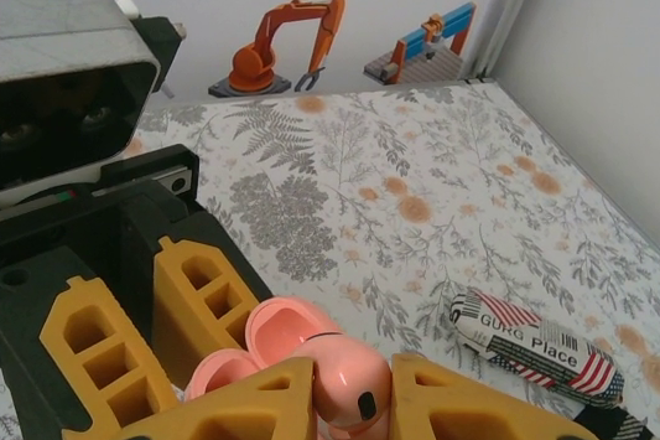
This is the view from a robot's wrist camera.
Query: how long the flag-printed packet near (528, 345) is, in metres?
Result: 0.159 metres
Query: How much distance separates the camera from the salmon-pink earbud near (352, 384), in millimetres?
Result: 83 millimetres
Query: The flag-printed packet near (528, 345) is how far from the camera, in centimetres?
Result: 42.4 centimetres
